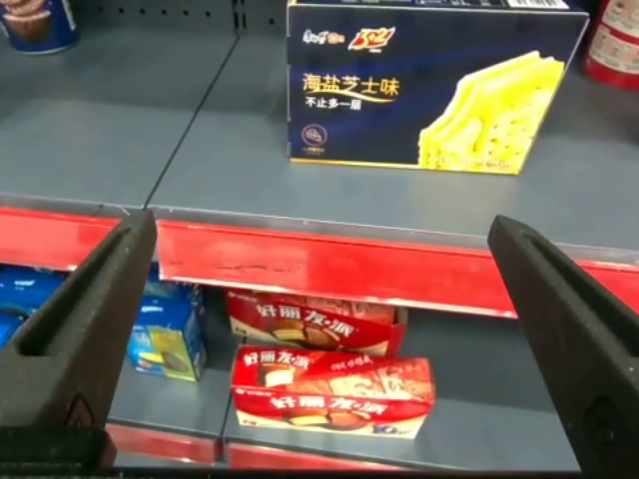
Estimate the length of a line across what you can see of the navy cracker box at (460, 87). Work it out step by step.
True size ≈ 15.6 cm
Endpoints: (286, 87), (558, 87)
Size in pixels = 558 − 286 = 272 px
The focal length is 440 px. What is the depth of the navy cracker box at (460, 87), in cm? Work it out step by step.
Distance from the camera = focal length × true size ÷ size in pixels = 440 × 15.6 ÷ 272 = 25.2 cm
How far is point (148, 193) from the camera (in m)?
0.279
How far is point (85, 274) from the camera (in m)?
0.092
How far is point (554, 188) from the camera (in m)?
0.286
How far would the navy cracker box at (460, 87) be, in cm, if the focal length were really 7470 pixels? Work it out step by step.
Distance from the camera = focal length × true size ÷ size in pixels = 7470 × 15.6 ÷ 272 = 428.4 cm
